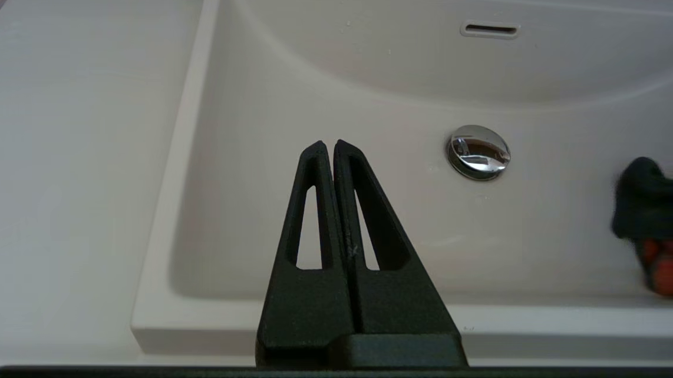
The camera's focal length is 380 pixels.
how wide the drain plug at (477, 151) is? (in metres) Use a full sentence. A grasp on the drain plug at (477, 151) requires a jaw opening of about 0.069 m.
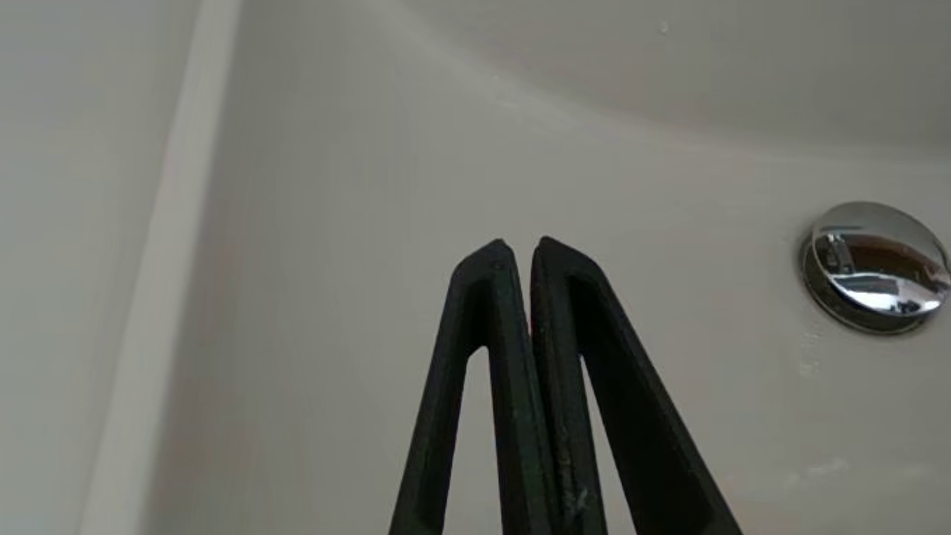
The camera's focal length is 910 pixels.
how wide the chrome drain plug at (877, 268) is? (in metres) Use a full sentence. A grasp on the chrome drain plug at (877, 268) requires a jaw opening of about 0.069 m.
